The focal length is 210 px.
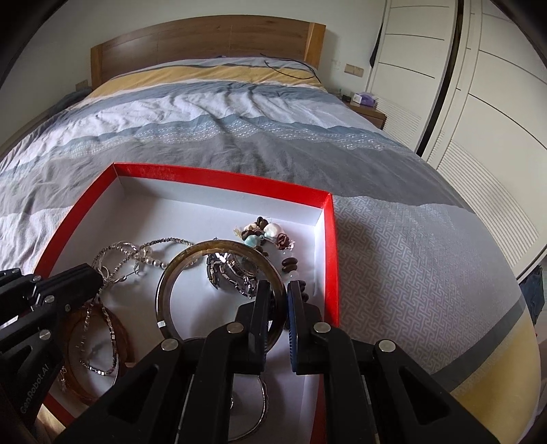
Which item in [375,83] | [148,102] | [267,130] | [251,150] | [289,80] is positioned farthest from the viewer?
[375,83]

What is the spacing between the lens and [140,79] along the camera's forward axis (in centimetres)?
75.3

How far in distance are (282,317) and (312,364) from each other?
4.4cm

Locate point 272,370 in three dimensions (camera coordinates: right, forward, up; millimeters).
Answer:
(-3, 102, -78)

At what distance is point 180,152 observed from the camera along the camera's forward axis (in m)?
0.24

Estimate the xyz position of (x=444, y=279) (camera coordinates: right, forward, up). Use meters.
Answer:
(0.156, 0.149, -0.044)

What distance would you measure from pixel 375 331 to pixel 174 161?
0.869 feet

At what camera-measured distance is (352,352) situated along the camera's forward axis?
0.206 ft

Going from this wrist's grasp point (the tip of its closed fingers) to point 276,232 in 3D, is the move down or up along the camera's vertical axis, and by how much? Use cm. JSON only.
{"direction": "up", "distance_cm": 3.7}

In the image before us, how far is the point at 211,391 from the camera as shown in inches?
1.79

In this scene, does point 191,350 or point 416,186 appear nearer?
point 191,350

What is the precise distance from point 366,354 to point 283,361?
5.8cm

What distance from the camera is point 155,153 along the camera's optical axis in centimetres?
23.8

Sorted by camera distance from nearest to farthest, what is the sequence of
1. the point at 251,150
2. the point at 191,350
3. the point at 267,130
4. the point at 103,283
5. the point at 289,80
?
1. the point at 191,350
2. the point at 103,283
3. the point at 251,150
4. the point at 267,130
5. the point at 289,80

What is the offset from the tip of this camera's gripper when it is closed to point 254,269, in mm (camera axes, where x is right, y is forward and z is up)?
(-16, 1, 14)

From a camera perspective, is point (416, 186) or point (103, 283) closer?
point (103, 283)

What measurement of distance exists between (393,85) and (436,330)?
5.363 ft

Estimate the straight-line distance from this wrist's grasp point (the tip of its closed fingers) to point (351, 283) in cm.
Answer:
5.2

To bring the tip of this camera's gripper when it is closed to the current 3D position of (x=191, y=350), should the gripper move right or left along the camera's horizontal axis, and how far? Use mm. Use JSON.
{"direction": "left", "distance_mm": 34}

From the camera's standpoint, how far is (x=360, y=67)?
1238 millimetres

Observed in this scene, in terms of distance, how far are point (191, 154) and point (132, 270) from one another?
0.555 ft

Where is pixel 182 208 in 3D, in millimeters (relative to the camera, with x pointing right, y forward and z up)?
(-83, 169, 21)

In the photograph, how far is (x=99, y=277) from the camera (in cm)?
10.1

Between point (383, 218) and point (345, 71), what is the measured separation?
1.73 metres

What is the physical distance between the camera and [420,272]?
0.499 feet

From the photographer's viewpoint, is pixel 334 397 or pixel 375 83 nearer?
pixel 334 397

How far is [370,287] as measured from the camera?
140 mm
